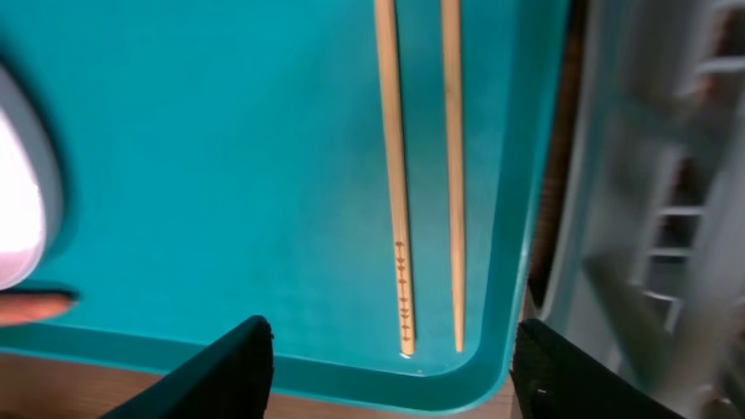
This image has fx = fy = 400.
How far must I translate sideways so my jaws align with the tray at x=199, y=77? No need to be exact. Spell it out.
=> Eight centimetres left
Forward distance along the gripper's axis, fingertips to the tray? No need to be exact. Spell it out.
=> Ten centimetres
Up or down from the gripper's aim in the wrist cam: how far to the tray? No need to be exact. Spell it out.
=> Five centimetres up
